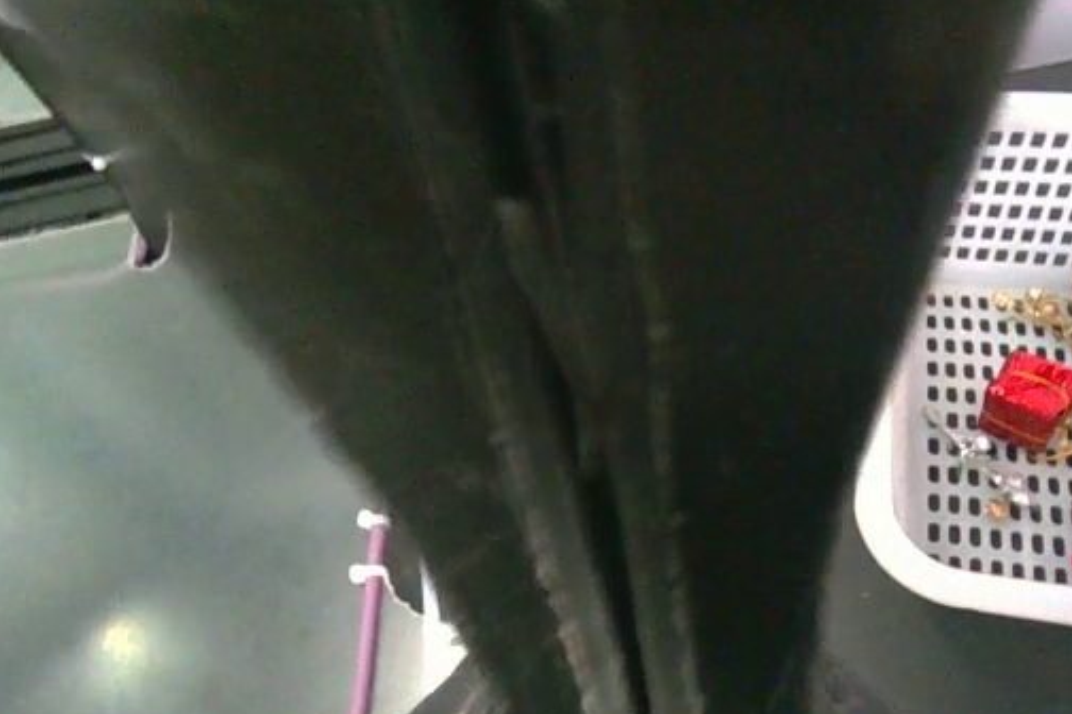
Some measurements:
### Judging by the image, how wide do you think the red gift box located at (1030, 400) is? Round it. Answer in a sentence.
The real-world width of the red gift box located at (1030, 400) is close to 4 cm.

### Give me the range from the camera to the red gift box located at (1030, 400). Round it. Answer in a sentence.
The red gift box located at (1030, 400) is at a depth of 40 cm.

